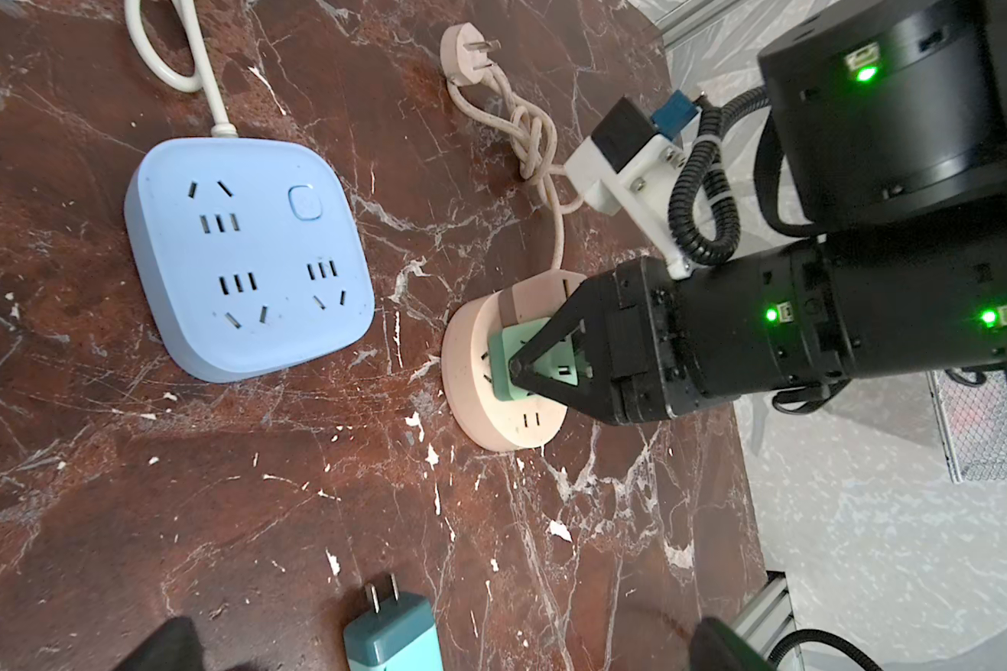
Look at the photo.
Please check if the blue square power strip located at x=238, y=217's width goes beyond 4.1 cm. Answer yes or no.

Yes

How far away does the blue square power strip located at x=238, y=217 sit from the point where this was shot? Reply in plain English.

In camera coordinates, the blue square power strip located at x=238, y=217 has a depth of 22.6 cm.

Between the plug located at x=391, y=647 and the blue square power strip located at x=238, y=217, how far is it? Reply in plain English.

Between the blue square power strip located at x=238, y=217 and the plug located at x=391, y=647, the distance is 19.8 cm.

